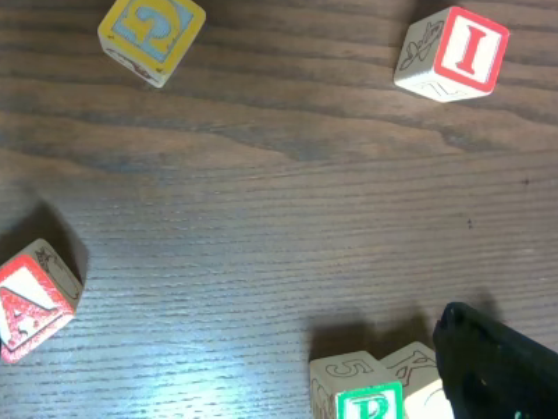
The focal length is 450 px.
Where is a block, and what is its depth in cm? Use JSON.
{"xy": [455, 42], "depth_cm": 18.8}
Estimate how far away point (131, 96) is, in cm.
19.5
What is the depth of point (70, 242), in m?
0.19
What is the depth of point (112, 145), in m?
0.20
